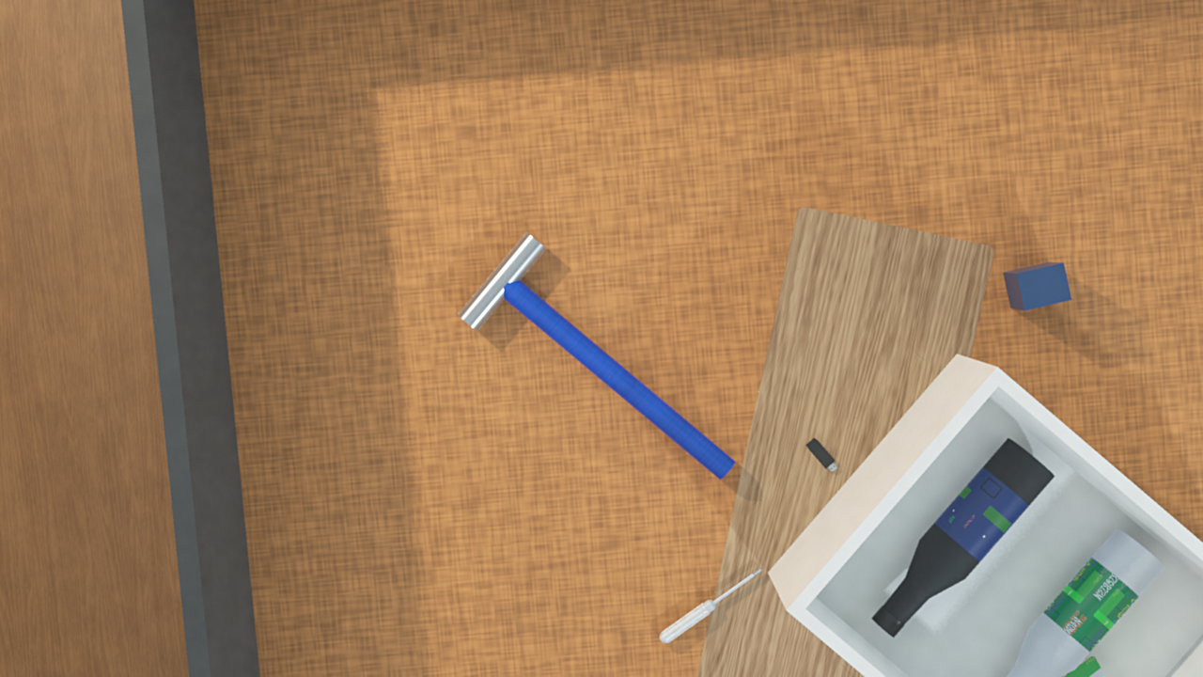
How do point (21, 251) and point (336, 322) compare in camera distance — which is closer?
point (336, 322)

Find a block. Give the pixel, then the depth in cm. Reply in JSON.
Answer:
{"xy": [1037, 286], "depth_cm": 158.2}

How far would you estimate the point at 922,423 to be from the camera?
5.105 feet

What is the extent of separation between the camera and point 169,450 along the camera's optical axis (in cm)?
146.1

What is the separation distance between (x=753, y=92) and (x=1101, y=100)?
0.36 m

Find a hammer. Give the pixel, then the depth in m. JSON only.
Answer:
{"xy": [585, 351], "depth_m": 1.617}

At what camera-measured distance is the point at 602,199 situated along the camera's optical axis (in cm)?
163.3

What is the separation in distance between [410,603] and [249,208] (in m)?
0.44

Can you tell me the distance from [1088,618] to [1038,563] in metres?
0.08

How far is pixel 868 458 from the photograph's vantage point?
164.0 cm

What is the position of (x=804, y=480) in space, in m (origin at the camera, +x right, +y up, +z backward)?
(0.212, -0.148, -1.650)

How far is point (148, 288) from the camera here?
249.6cm

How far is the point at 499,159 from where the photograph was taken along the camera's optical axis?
5.351 ft

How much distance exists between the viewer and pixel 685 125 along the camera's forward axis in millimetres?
1628

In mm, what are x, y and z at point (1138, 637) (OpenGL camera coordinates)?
(561, -312, -1656)

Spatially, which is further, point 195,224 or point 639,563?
point 639,563

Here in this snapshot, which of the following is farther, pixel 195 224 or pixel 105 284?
pixel 105 284

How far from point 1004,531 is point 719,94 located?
0.53 m

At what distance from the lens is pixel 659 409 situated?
5.318 ft
